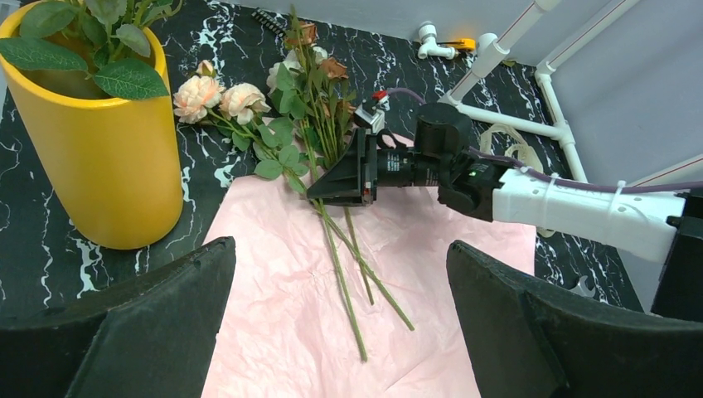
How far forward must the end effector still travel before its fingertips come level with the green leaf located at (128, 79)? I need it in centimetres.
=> 12.3 cm
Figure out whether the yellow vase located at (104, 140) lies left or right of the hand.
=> left
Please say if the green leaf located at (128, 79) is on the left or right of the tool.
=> left
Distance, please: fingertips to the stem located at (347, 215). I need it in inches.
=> 16.0 in
